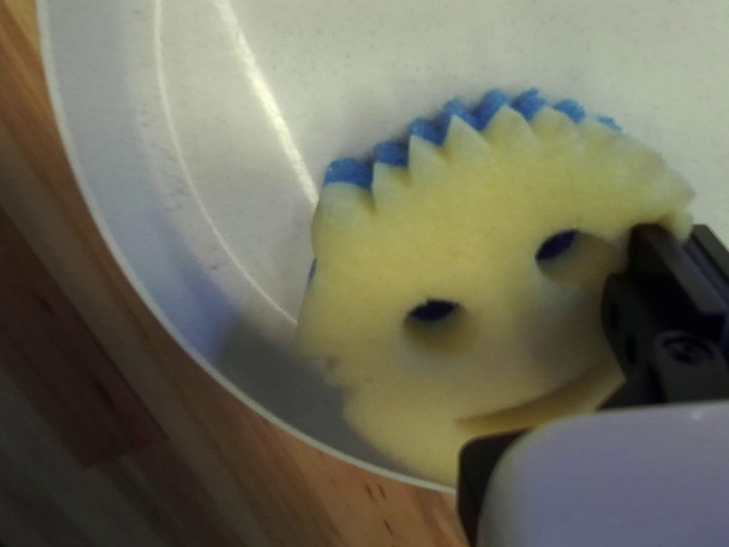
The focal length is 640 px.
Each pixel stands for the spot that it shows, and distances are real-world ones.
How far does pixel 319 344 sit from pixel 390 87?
2.74 inches

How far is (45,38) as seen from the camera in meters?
0.15

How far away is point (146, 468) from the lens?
233mm

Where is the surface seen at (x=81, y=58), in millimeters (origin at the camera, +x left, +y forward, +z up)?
(66, 156, 50)

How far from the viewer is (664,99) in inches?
6.50

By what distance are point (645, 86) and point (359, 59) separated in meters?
0.07

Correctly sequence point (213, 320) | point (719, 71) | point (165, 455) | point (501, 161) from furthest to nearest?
point (165, 455), point (213, 320), point (719, 71), point (501, 161)

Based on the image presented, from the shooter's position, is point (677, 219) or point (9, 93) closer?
point (677, 219)

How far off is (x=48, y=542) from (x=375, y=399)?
0.531ft

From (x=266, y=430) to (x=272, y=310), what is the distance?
0.05 meters

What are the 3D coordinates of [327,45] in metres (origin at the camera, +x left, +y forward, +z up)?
(0.009, 0.166, 0.058)

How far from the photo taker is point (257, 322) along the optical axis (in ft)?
0.65

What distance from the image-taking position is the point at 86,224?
0.20m

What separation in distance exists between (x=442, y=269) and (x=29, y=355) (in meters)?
0.14

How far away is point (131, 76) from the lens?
16.8 centimetres

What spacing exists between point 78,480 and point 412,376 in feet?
0.47

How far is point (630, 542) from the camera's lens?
0.208ft

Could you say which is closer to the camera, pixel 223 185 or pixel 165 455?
pixel 223 185

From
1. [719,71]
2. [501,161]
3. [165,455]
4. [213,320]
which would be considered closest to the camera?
[501,161]

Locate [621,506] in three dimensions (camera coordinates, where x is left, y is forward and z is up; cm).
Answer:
(-2.8, 6.7, -2.5)

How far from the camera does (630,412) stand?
0.255 ft

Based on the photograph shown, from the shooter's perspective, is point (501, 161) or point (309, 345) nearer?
point (501, 161)

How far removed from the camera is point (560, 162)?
13.8cm
